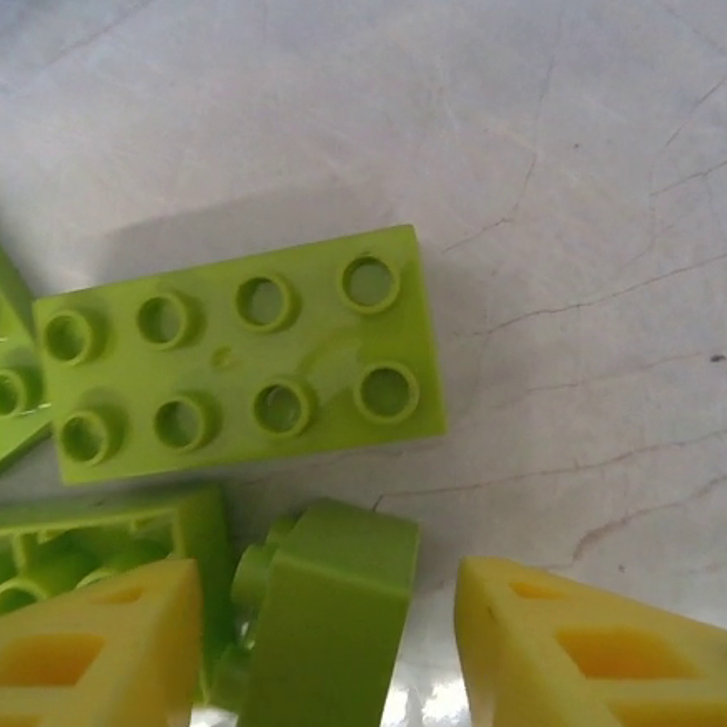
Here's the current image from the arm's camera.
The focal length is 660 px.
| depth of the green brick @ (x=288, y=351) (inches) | 4 |
